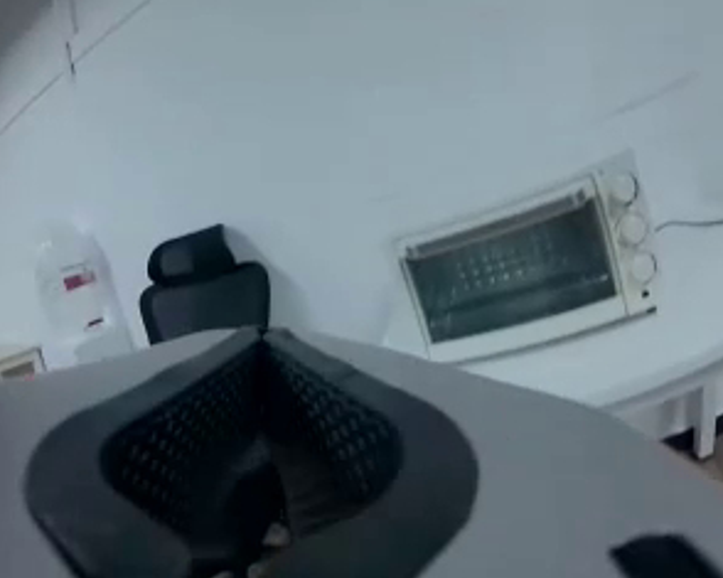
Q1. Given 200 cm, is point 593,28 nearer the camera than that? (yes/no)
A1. Yes

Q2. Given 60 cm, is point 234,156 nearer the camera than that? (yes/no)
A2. No

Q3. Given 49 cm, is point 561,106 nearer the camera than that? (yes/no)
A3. No

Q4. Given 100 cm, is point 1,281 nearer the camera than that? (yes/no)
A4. No

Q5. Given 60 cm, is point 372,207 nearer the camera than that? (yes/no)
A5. No

